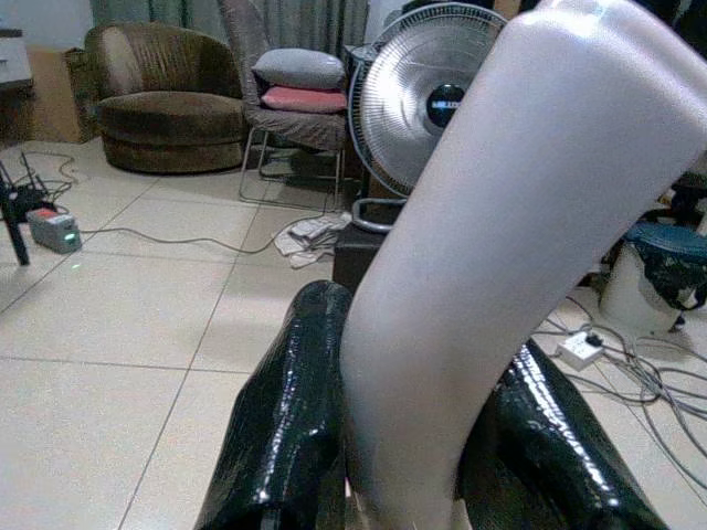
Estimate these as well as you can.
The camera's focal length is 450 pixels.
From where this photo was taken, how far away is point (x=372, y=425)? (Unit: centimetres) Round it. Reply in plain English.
Looking through the camera, point (x=372, y=425) is about 6 cm away.
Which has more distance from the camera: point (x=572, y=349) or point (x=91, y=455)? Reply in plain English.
Given point (x=91, y=455) and point (x=572, y=349), the farther one from the lens is point (x=572, y=349).
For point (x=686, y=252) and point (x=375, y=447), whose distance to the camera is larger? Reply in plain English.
Comparing point (x=686, y=252) with point (x=375, y=447), the object at greater depth is point (x=686, y=252).
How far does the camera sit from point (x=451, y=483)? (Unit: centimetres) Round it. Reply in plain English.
Looking through the camera, point (x=451, y=483) is about 7 cm away.
